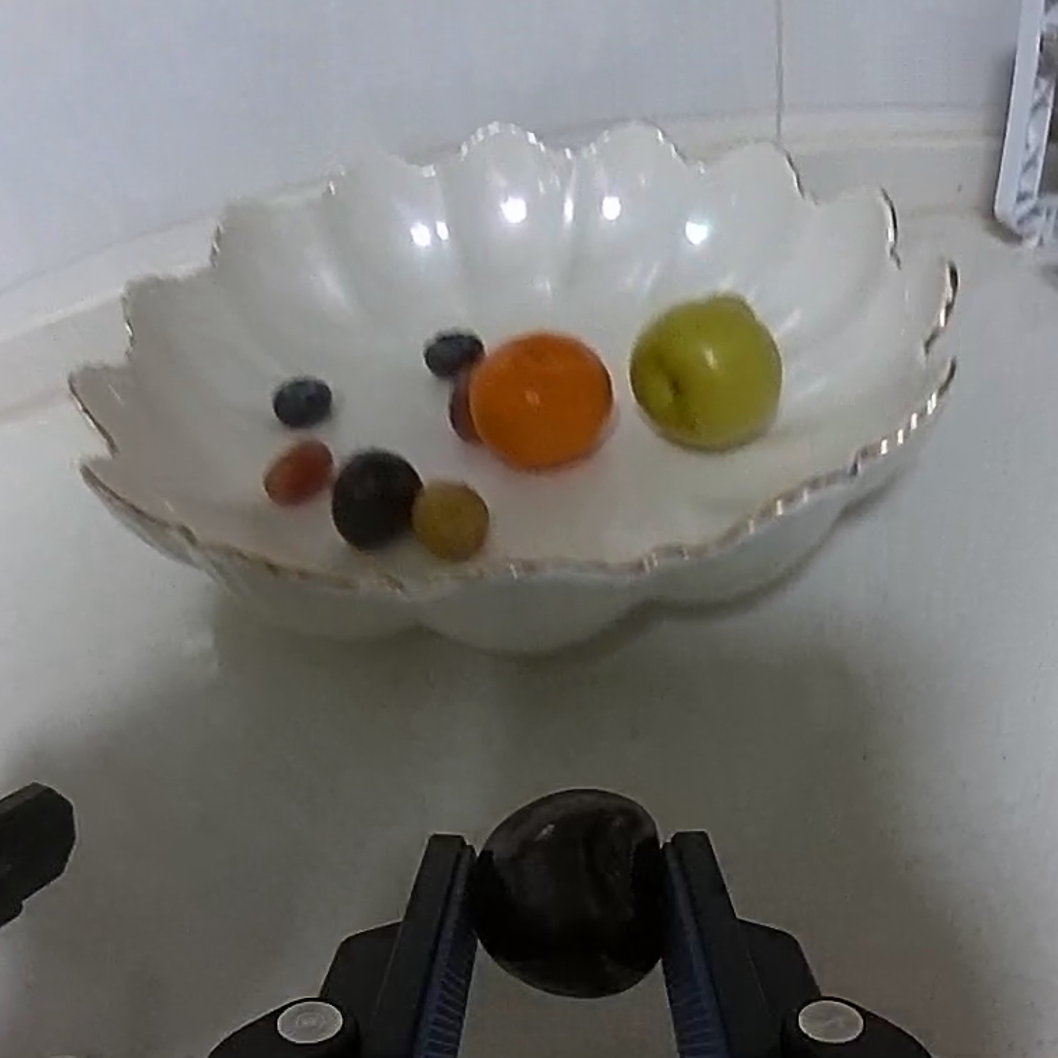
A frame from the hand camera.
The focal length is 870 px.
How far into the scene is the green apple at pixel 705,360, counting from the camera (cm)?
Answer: 25.0cm
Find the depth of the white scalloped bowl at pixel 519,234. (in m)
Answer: 0.350m
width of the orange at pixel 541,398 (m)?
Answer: 0.045m
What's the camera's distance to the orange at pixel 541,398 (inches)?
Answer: 10.2in
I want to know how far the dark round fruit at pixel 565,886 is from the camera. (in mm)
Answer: 110mm
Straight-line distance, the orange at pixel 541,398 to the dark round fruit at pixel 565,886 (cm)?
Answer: 18.1cm
